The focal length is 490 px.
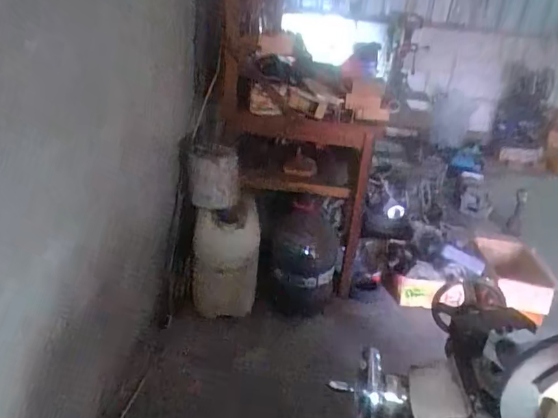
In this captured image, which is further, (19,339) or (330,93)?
(330,93)

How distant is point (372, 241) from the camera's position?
2198 mm

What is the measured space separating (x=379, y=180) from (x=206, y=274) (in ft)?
4.166

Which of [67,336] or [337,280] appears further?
[337,280]

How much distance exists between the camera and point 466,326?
773mm

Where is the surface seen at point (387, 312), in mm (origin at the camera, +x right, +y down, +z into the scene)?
(409, 391, 1848)

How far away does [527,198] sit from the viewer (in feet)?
8.028

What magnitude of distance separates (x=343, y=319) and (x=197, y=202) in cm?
71.0

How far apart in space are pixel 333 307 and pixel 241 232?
0.479 metres

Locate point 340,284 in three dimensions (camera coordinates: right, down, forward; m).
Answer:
(0.240, 0.294, 1.901)

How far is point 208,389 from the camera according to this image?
139.1 centimetres

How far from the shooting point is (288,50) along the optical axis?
78.24 inches

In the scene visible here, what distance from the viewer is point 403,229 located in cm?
220.9

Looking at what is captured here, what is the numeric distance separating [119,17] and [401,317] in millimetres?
1377

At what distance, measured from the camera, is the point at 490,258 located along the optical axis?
2005 mm

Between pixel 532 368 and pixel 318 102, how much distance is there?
121.4cm

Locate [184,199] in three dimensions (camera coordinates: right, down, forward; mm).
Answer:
(-335, -33, 1727)

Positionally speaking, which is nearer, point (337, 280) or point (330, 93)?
point (330, 93)

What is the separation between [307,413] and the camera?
126.9 centimetres

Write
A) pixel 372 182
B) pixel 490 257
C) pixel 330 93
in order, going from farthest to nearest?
pixel 372 182 → pixel 490 257 → pixel 330 93

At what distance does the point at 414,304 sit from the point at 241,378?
0.871 m

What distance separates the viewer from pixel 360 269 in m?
2.122

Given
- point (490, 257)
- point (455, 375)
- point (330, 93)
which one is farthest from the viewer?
point (490, 257)
